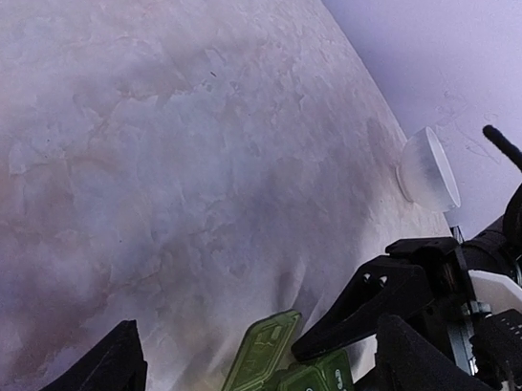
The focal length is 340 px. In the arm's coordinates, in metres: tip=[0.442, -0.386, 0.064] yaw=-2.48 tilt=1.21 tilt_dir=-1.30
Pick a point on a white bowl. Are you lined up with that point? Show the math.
White bowl: pixel (427, 184)
Spot straight below the gripper: (169, 344)
Gap right in the picture ≈ 0.304 m
Gap up in the picture ≈ 0.184 m
Picture right, in the arm's axes = (cos(yaw), sin(yaw)) = (cos(-2.48), sin(-2.48)) = (-0.789, -0.614)
Picture up, in the arm's axes = (-sin(yaw), cos(yaw)) = (0.614, -0.789)
Move = gap right × picture right + gap up × picture up = 0.304 × (-0.789, -0.614) + 0.184 × (0.614, -0.789) = (-0.127, -0.332) m
Target = tip + move = (0.442, -0.386) + (-0.127, -0.332) = (0.315, -0.718) m
Length of the move = √((-0.127)² + (-0.332)²) = 0.355 m
Lined up (within 0.02 m)? 0.355 ≥ 0.02, so no
